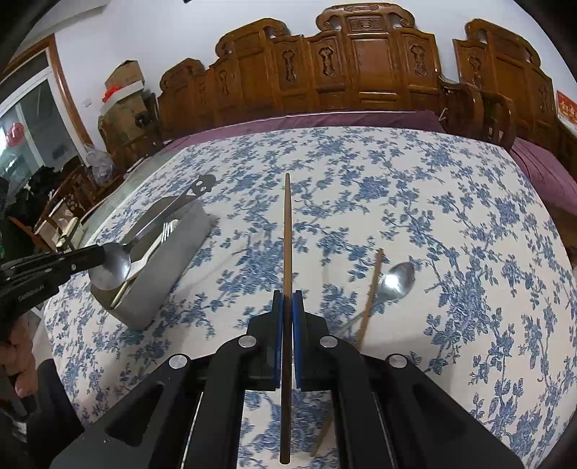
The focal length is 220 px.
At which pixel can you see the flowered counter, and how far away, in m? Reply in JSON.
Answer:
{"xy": [450, 223], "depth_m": 0.226}

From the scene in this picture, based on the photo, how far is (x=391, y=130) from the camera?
44.8 centimetres

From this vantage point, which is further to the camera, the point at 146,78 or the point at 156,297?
the point at 146,78

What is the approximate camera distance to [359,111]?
3.031 feet

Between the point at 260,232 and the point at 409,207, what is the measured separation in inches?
8.07

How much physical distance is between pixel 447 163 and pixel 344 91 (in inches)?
34.87

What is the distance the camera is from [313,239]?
0.265 metres

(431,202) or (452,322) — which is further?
(431,202)

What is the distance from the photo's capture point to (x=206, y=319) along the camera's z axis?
0.222 metres

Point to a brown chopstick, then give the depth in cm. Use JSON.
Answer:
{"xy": [287, 234], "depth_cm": 16.4}

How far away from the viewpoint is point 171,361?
6.2 cm

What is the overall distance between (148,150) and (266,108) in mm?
1132

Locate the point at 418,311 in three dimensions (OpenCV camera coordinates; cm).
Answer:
(12.0, 6.2, 17.2)

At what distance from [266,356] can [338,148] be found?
43.3 cm

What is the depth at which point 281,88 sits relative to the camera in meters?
1.050

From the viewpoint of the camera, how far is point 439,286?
0.589ft

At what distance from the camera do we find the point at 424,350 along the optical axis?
0.480 feet

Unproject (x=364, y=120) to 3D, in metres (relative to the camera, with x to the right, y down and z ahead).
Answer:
(0.335, -0.534, 0.815)

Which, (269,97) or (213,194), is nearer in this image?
(213,194)
